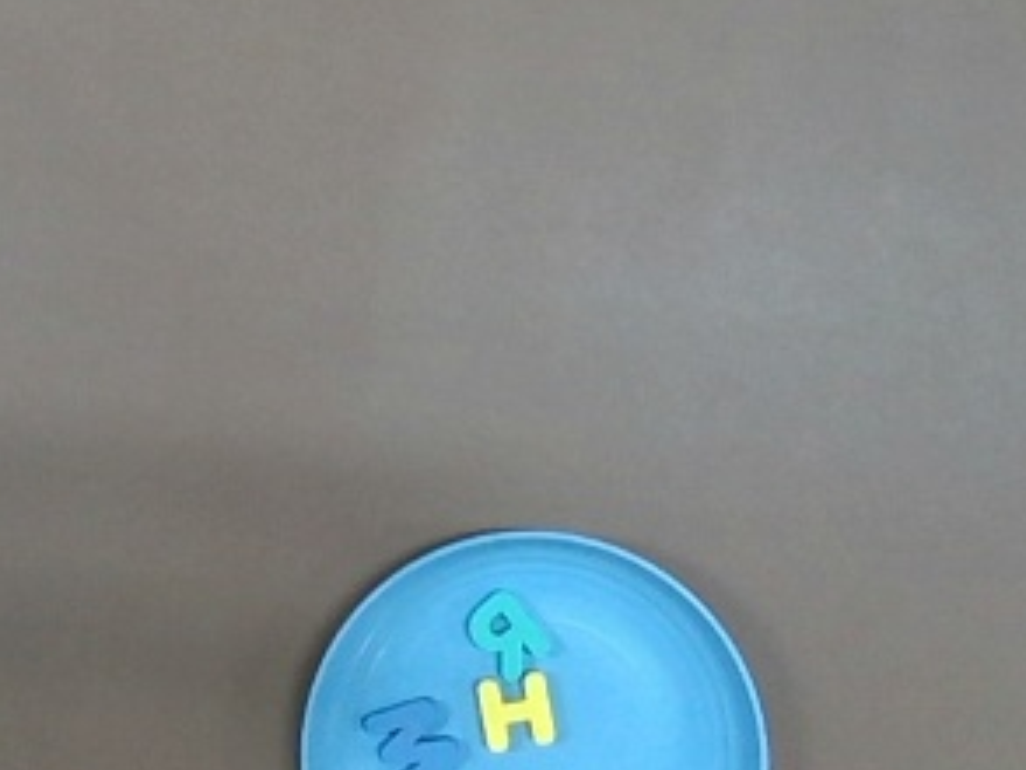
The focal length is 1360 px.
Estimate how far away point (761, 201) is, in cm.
58.5
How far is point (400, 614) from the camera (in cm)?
58.8
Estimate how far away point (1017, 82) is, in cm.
57.6
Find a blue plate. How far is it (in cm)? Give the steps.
Position in the image: (555, 649)
Opposite edges: (302, 761), (765, 761)
Size in pixels = 765 - 302 = 463 px
Real size ≈ 19.6 cm
Distance from the camera = focal length · real size / size in pixels = 1360 · 19.6 / 463 = 57.6 cm
